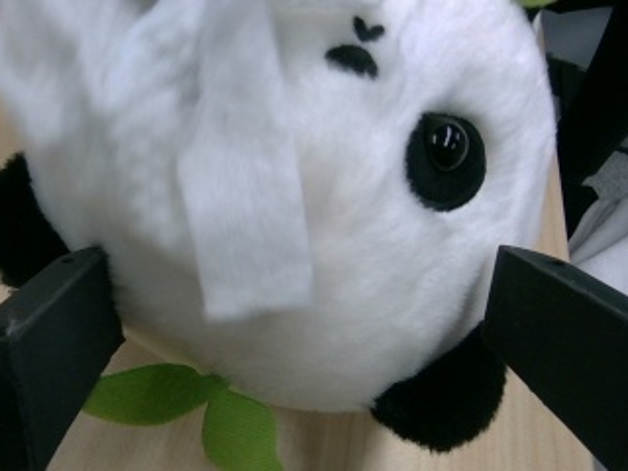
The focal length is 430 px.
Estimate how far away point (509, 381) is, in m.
0.15
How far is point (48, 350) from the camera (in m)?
0.06
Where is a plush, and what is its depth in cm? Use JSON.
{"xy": [289, 150], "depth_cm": 7.2}
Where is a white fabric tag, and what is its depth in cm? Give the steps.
Pixel: (238, 165)
Edges: (179, 167), (295, 149)
Apparent size = √((295 - 179)² + (167 - 149)²) = 117 px
Physical size ≈ 2.1 cm
Depth = focal length × physical size / apparent size = 430 × 2.1 / 117 = 7.7 cm
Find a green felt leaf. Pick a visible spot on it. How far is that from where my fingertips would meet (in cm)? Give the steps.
Where the fingertips would meet: pixel (301, 264), depth ≈ 11.4 cm
Green felt leaf: pixel (240, 422), depth ≈ 13.6 cm
Forward = object depth - fingertip depth = 13.6 - 11.4 = 2.2 cm
Right of the fingertips ≈ -1.8 cm
Down from the fingertips ≈ 5.3 cm
Total distance = √(forward² + right² + down²) = √(2.2² + (-1.8)² + 5.3²) = 6.0 cm
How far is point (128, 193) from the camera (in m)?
0.08
